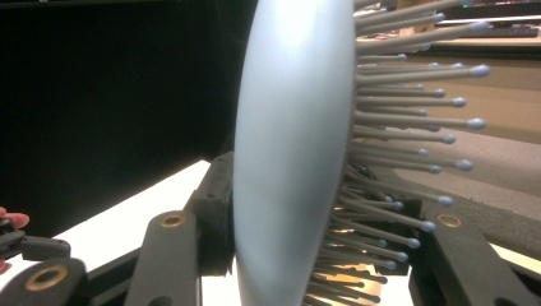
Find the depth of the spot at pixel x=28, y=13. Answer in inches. Roughly 35.2 in
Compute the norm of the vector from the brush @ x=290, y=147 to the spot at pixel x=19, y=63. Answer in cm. Roughly 120.2 cm
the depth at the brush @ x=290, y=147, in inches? Roughly 2.3 in
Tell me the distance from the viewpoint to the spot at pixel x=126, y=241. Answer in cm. Roughly 41.3 cm
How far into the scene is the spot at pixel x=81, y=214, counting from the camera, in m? Roughly 1.132 m
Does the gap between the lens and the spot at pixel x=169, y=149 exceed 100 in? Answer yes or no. No
